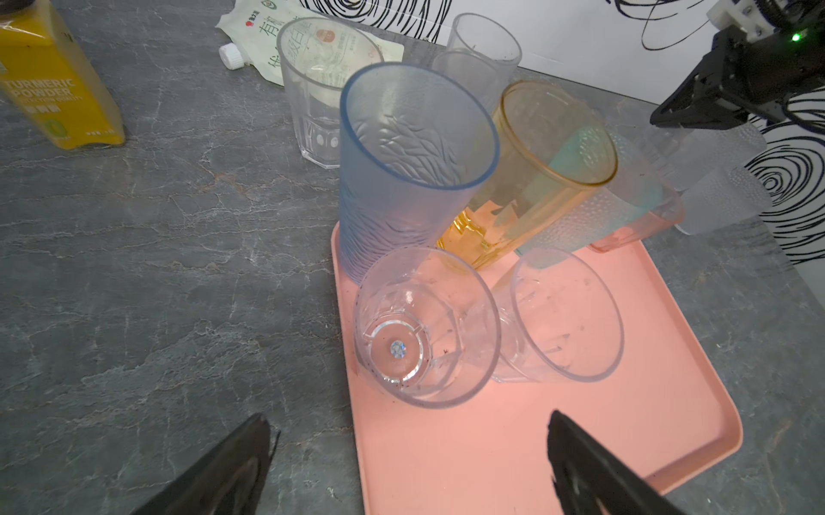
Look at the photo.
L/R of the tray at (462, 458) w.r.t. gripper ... Right.
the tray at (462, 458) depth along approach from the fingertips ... 2.7 in.
